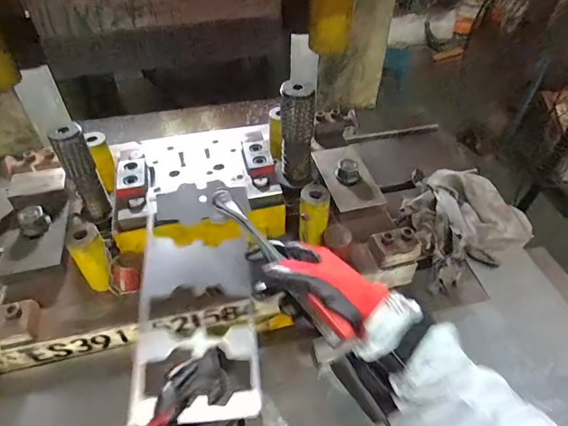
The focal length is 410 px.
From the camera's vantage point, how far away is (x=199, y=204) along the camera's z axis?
0.49 m

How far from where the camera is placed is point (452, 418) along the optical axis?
0.34 metres

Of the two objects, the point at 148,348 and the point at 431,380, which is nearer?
the point at 431,380

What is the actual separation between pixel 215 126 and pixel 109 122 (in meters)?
0.38

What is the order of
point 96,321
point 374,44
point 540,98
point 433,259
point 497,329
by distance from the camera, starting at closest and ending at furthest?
1. point 96,321
2. point 497,329
3. point 433,259
4. point 374,44
5. point 540,98

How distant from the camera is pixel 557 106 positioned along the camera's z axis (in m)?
2.14

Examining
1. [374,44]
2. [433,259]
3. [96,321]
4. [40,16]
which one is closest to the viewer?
[40,16]

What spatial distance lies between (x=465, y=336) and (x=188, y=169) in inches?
19.98

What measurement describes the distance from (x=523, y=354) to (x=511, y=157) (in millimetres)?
2280

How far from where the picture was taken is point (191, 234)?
22.51 inches

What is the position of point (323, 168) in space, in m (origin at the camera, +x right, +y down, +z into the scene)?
(0.068, -0.075, 0.703)

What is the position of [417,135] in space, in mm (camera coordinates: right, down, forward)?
(320, -185, 987)

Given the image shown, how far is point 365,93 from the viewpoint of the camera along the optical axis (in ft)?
3.55

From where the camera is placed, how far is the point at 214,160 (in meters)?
0.62

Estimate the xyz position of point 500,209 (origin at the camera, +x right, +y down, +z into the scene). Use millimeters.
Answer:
(425, -7, 808)

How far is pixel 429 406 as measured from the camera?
1.159 feet

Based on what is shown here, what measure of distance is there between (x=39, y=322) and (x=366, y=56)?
900mm

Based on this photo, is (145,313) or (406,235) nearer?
(145,313)

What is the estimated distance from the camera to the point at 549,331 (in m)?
0.68

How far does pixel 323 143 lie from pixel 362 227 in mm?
219

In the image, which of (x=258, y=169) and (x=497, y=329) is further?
(x=497, y=329)

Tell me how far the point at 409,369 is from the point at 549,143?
2.38m

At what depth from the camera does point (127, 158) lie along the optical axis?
2.038ft
